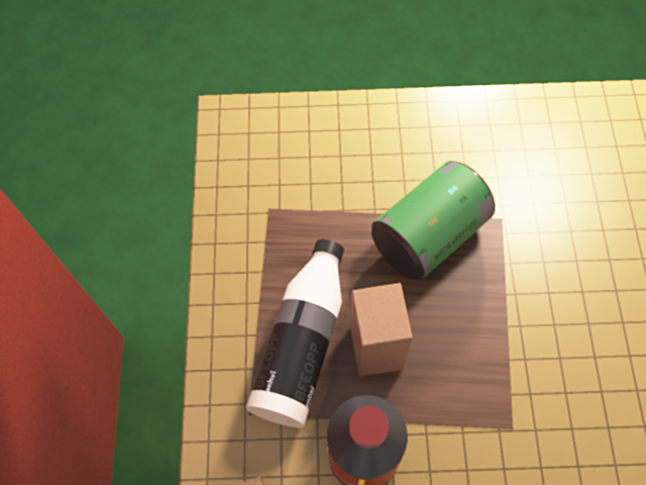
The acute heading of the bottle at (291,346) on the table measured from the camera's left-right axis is 73°.
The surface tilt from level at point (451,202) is 14°.
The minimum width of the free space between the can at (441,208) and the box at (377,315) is 1.6 inches.
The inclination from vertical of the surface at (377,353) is 0°.
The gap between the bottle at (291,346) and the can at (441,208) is 1.3 inches.
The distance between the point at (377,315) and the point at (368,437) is 4.5 inches.
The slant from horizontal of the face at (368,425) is 0°.
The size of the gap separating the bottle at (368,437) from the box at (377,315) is 1.6 inches.
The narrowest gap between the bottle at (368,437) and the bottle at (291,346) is 1.0 inches.
